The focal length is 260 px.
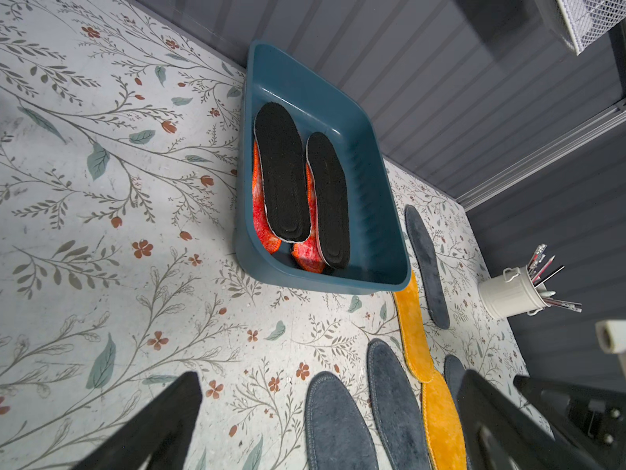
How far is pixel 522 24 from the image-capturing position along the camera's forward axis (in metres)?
0.442

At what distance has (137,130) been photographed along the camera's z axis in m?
0.296

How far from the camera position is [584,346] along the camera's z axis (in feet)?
1.830

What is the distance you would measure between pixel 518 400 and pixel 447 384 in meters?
0.261

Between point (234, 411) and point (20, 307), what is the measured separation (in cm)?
16.9

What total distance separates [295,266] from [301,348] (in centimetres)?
9.0

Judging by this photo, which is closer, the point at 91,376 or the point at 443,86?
the point at 91,376

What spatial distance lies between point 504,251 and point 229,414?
31.50 inches

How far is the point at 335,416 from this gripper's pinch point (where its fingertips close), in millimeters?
227

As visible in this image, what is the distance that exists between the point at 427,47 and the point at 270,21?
28.0 cm

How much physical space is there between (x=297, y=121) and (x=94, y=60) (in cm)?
26.7

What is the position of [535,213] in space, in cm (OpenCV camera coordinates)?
(60.8, -5.5, 68.2)

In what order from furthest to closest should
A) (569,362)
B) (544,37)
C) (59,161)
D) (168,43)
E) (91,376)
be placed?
(569,362), (544,37), (168,43), (59,161), (91,376)

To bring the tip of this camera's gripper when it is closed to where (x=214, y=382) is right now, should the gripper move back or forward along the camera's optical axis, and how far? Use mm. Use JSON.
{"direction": "forward", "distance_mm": 141}

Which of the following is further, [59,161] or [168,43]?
[168,43]

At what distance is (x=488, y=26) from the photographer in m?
0.442

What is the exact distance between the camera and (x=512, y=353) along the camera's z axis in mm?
595

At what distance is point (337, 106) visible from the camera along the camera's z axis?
48.8 cm

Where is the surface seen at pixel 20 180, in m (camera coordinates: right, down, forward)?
(-0.230, -0.040, 0.222)

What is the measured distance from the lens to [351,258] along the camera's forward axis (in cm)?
40.6

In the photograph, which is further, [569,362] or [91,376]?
[569,362]

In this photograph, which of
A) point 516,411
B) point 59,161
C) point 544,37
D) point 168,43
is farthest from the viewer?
point 544,37

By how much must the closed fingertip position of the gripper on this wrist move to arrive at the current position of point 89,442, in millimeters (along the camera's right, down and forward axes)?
(-153, 78, 87)

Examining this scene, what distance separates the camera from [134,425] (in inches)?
2.81

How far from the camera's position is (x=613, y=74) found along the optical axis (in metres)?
0.520

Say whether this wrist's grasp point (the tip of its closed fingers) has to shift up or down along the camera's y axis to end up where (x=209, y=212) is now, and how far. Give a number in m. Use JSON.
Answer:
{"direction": "up", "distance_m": 0.074}

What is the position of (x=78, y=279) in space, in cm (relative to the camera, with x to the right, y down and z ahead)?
(-18.2, 3.3, 21.5)
